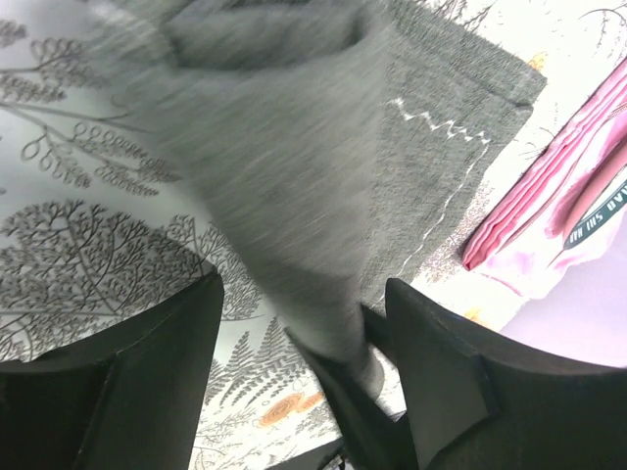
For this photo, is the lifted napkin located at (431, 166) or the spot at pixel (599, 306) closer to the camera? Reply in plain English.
The nearer one is the lifted napkin located at (431, 166).
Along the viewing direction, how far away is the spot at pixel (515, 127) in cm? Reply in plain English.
Around 22 cm.
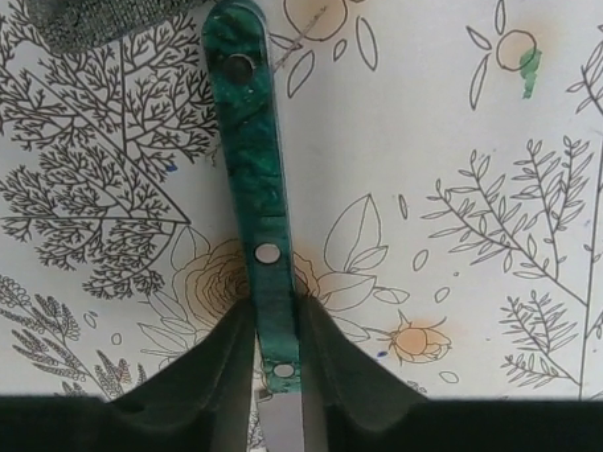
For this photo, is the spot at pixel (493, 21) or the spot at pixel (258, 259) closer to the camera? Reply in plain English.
The nearer one is the spot at pixel (493, 21).
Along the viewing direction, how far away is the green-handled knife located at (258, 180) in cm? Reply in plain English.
Around 12 cm.
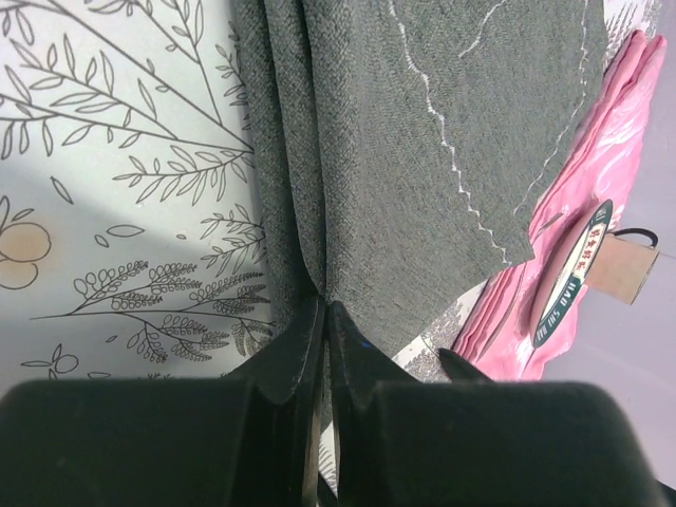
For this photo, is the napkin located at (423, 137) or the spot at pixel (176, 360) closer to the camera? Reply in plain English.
The nearer one is the spot at pixel (176, 360).
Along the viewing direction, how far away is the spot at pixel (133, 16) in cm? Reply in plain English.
Around 9 cm.
